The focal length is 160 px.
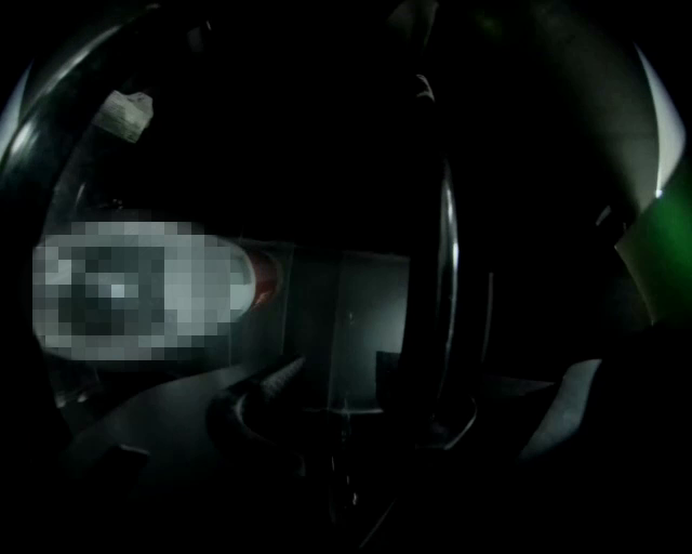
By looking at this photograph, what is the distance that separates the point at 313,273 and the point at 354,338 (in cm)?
12.7

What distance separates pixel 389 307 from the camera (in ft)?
0.88

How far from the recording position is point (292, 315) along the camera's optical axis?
0.26 m

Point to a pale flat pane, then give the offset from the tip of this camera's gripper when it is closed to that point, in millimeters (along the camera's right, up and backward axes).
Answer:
(357, 326), offset (11, -33, -153)

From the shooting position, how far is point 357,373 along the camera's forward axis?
10.03 inches

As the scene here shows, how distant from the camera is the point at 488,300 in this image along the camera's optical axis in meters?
0.30

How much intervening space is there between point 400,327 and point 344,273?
135 millimetres

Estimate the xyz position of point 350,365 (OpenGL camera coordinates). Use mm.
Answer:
(8, -154, -256)

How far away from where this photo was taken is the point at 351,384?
252 millimetres

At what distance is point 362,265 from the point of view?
0.27m

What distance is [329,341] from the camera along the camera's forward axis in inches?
10.13

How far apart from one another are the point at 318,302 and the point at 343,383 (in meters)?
0.15

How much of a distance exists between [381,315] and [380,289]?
4.4 cm

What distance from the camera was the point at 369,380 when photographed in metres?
0.26

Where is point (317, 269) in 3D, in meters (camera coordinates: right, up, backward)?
(-0.047, 0.007, -0.265)
